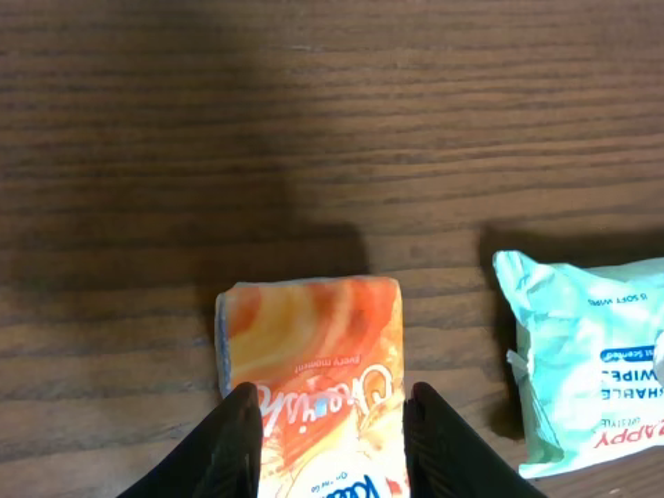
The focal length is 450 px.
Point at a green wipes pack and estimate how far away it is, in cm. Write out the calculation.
Position in the image: (639, 360)
Edges: (630, 265), (648, 446)
Apparent span = √((648 - 630)² + (446 - 265)²) = 182 px
Actual span ≈ 6.1 cm
Depth = focal length × actual span / apparent span = 450 × 6.1 / 182 = 15.1 cm
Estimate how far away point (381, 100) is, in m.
0.163
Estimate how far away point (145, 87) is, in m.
0.143
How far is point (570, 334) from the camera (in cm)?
14.6
